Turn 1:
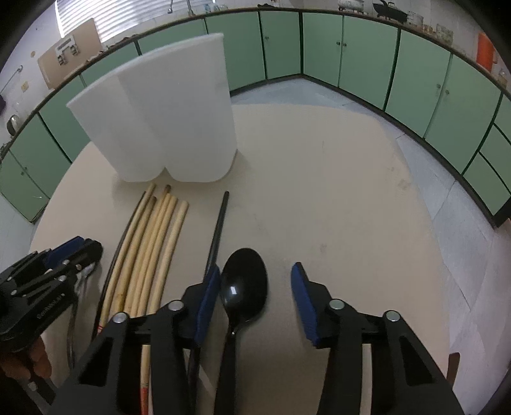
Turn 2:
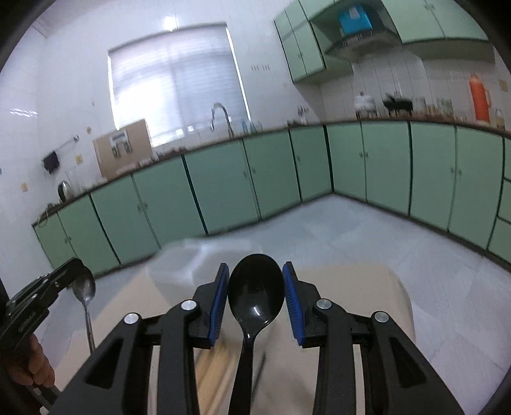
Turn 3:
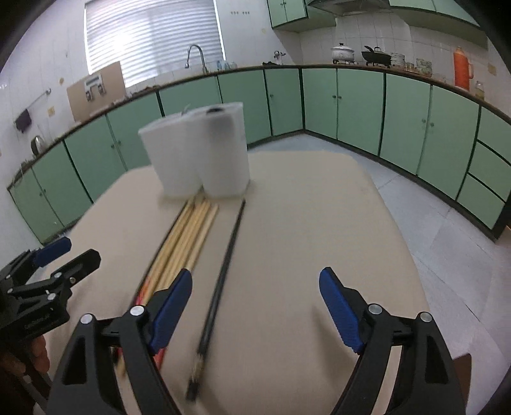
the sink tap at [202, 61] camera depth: 1438 millimetres
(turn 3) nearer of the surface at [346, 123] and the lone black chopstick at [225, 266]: the lone black chopstick at [225, 266]
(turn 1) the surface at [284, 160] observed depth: 180 millimetres
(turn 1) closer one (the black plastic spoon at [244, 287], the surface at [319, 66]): the black plastic spoon at [244, 287]
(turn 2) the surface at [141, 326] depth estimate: 57 millimetres
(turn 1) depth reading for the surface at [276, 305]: 112 millimetres
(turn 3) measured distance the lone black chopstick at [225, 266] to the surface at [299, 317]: 84 millimetres
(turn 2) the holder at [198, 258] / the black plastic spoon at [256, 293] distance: 141 millimetres
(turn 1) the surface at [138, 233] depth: 149 millimetres
